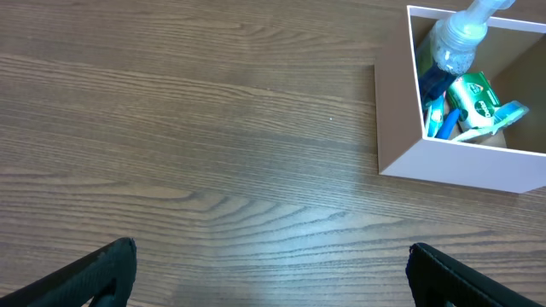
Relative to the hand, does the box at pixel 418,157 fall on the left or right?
right
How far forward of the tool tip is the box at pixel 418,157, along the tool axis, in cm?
19.0 centimeters
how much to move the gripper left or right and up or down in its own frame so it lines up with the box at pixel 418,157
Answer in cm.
right: 15.3 centimeters / down: 5.9 centimeters
